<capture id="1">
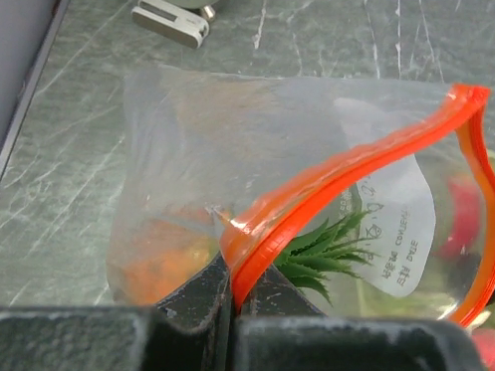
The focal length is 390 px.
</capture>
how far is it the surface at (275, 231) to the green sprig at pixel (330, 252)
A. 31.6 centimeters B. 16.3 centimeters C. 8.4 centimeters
C
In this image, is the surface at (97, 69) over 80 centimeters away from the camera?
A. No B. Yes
A
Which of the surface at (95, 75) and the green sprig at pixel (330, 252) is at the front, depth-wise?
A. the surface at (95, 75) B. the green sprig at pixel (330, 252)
B
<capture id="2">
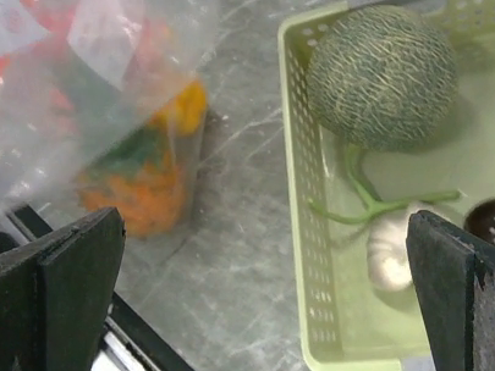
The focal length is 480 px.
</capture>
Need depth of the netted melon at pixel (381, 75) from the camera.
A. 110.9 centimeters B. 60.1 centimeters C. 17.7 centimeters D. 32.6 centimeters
D
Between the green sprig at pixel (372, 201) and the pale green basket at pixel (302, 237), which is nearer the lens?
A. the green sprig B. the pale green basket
B
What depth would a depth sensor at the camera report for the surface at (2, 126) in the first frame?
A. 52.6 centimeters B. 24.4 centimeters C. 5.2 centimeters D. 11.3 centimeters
A
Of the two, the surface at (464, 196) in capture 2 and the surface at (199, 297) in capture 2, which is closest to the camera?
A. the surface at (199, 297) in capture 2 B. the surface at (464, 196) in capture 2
B
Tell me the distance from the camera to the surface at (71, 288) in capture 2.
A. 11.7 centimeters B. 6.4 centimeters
A
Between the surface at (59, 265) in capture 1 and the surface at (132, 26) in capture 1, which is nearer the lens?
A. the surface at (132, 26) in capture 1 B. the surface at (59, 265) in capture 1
B
